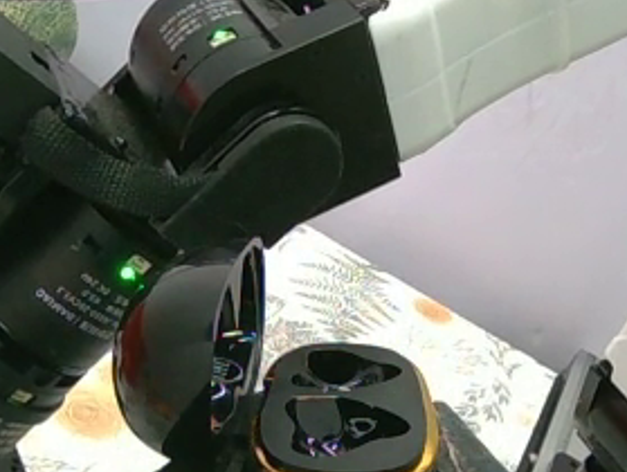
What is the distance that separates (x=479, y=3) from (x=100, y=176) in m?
0.122

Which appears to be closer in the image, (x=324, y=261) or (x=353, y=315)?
(x=353, y=315)

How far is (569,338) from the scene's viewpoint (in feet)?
2.674

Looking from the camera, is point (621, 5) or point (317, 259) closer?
point (621, 5)

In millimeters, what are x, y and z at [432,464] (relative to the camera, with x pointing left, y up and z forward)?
(-15, -28, 107)

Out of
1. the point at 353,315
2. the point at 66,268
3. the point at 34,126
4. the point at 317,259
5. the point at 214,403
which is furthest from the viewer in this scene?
the point at 317,259

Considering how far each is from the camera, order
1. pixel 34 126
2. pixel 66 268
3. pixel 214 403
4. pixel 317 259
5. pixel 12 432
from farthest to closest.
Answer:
pixel 317 259
pixel 12 432
pixel 66 268
pixel 34 126
pixel 214 403

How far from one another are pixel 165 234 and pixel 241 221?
22mm

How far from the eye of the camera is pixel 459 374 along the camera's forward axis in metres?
0.705

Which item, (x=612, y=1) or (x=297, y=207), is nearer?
(x=297, y=207)

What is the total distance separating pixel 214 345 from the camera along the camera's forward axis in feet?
0.346

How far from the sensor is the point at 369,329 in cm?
71.4

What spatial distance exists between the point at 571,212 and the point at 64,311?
1.972 ft

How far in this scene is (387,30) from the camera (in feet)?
0.834

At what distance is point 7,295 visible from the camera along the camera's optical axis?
264 millimetres

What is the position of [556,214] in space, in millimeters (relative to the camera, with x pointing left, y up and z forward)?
(-218, 19, 788)

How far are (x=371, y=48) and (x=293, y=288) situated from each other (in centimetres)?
48.0

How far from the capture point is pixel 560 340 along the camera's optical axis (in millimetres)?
821

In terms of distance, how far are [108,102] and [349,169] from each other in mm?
76

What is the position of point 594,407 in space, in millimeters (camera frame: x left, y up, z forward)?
(-167, -102, 509)

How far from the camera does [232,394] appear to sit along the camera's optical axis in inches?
4.36

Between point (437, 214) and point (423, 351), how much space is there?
16.7 cm

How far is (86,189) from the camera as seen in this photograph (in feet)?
0.799
